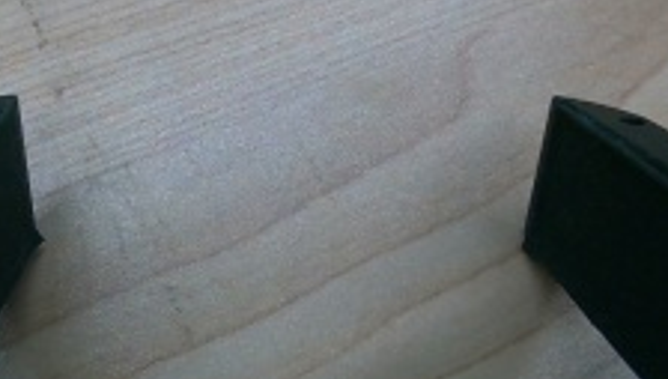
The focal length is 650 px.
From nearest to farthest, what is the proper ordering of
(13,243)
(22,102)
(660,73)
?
(13,243) < (22,102) < (660,73)

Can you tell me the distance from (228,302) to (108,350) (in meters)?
0.019

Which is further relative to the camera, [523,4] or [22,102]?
[523,4]

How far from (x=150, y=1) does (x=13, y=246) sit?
0.054m

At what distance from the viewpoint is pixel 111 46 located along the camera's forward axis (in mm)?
110

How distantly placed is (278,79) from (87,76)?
1.32 inches

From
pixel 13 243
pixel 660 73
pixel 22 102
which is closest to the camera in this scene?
pixel 13 243

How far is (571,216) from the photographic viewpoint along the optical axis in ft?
0.297

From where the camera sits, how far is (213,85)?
11.0 centimetres

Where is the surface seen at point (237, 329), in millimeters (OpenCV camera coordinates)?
(-15, 21, 96)

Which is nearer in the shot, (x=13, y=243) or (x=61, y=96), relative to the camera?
(x=13, y=243)

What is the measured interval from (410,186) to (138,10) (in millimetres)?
58

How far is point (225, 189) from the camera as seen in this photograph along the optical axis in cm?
10.4

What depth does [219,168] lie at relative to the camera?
0.344 ft

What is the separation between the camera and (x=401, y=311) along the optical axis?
0.330 ft

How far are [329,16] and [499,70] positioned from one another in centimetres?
3.2

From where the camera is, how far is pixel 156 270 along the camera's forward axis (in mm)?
97

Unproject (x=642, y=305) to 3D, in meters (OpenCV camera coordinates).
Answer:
(0.035, 0.013, 0.080)

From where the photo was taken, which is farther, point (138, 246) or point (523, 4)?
point (523, 4)

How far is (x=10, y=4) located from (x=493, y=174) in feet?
0.298

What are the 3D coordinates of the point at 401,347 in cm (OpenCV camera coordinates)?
(0.9, 2.3, 9.9)

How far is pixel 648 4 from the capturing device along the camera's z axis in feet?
0.425

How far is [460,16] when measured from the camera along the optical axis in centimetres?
12.3
